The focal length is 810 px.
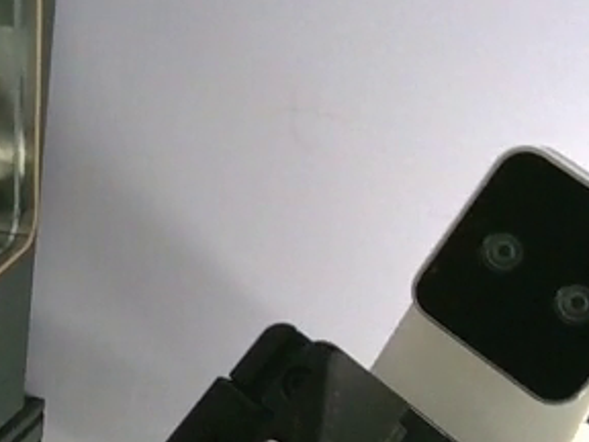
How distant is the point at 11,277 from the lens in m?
0.615

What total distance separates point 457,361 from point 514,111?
55.0 cm

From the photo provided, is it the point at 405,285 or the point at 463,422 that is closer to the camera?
the point at 463,422

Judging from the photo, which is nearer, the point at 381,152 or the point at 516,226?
the point at 516,226

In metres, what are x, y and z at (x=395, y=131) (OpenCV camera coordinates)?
(0.085, -0.074, 0.704)

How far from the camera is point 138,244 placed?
71.6cm

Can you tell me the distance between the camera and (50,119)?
0.704 meters

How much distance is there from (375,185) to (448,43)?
130 mm

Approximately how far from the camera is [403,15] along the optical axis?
69.5 cm

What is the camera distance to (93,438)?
739mm

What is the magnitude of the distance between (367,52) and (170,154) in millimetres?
188

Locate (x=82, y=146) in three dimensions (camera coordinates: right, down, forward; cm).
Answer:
(-18.6, -6.4, 70.7)

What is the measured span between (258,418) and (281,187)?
53.1 cm

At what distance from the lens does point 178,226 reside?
0.715 metres

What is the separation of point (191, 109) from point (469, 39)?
0.240 m

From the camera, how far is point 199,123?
27.81 inches

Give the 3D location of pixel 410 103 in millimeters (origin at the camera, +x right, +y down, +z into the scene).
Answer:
(97, -97, 701)

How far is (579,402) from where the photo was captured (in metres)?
0.176

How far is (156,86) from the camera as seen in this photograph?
70.3 centimetres

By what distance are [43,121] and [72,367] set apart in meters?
0.224
